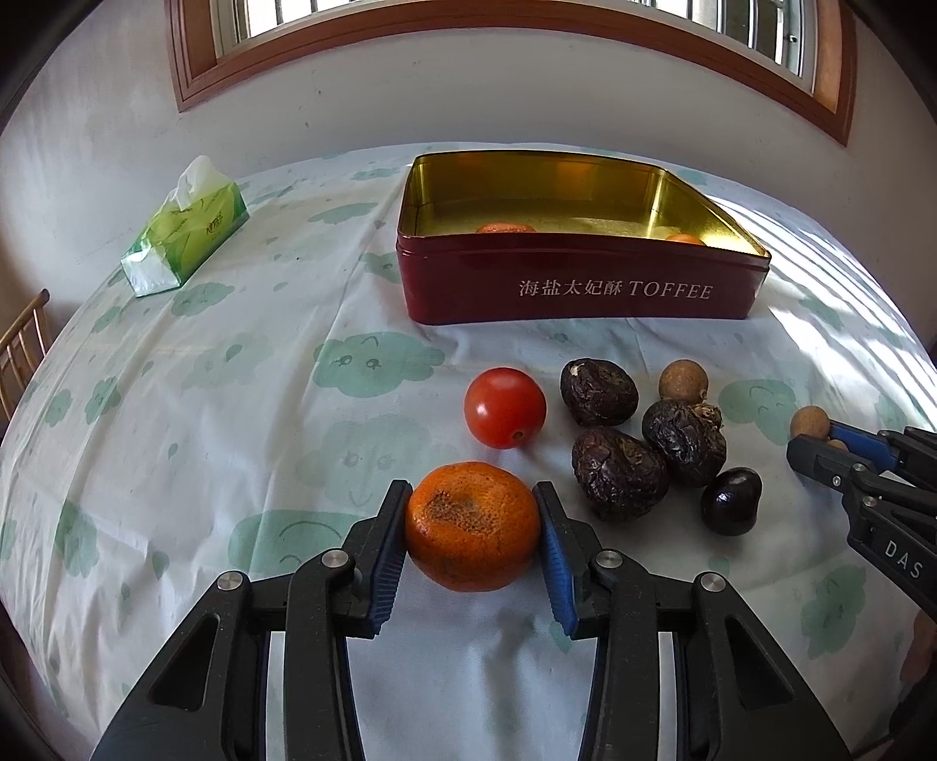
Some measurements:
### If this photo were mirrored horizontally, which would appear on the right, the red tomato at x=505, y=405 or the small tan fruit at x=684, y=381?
the red tomato

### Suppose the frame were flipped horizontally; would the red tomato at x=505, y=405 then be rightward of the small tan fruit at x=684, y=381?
yes

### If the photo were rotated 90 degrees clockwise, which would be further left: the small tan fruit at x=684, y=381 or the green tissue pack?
the small tan fruit

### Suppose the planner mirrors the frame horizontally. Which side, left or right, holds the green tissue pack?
right

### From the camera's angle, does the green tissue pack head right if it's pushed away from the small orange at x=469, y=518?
no

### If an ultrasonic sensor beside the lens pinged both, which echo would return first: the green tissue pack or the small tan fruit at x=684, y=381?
the small tan fruit

